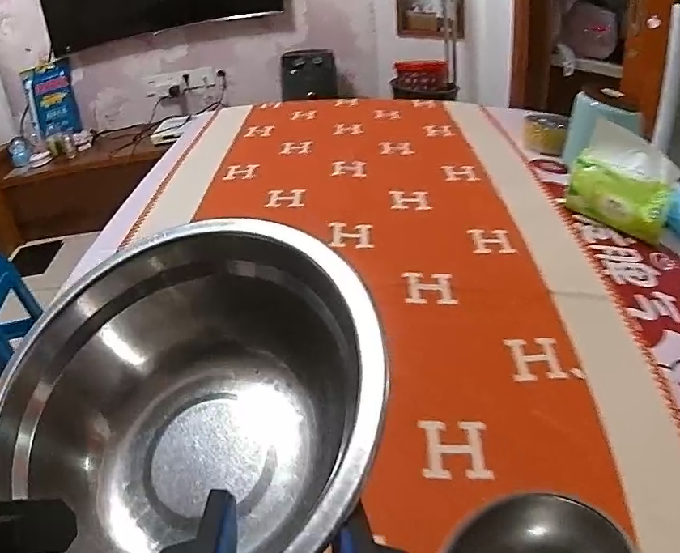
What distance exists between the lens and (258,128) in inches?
32.56

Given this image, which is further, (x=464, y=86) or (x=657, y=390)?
(x=464, y=86)

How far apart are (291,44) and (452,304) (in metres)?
1.929

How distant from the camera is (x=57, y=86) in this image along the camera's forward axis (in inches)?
78.63

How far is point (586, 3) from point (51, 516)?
192.1cm

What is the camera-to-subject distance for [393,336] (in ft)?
1.284

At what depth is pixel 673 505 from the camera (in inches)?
10.02

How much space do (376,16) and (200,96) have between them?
864 mm

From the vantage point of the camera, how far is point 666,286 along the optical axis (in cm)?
45.6

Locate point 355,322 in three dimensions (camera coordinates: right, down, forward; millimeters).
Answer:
(4, 12, 132)

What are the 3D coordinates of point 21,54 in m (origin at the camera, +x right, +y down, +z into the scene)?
(-1.493, -1.198, 1.912)

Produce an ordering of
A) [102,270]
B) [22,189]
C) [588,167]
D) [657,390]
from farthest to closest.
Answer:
[22,189]
[588,167]
[657,390]
[102,270]

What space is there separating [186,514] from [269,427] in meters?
0.042

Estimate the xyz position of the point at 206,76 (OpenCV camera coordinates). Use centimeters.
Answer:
(-56.9, -93.4, 207.7)

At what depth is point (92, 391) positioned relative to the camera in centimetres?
17.3

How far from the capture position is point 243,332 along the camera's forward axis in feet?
0.596

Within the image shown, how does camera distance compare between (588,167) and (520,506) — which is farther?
(588,167)

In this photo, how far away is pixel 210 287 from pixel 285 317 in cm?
3.3

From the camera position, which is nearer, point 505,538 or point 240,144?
point 505,538

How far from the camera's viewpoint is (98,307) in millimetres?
181

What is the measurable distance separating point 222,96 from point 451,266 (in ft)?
6.429

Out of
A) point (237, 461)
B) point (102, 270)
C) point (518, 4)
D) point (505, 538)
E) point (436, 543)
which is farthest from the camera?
point (518, 4)

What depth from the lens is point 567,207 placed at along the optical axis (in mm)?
581
